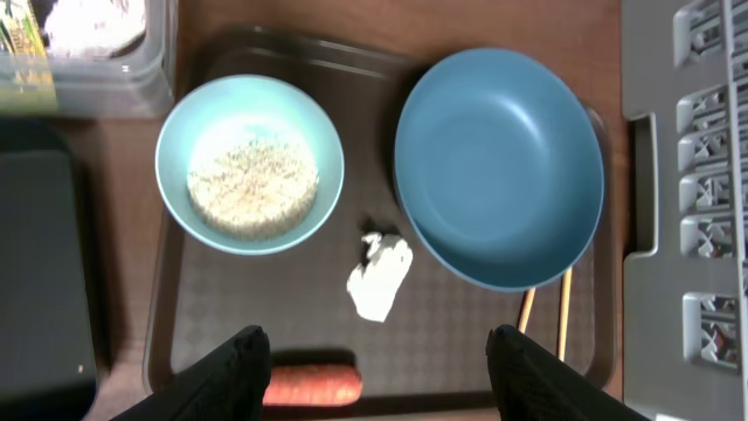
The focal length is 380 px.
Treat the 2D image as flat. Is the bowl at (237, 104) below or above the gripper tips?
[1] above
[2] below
1
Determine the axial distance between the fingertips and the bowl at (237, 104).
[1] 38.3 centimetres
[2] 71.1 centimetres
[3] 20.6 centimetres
3
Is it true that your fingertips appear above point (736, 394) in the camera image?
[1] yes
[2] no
1
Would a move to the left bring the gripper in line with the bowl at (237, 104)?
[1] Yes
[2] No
1
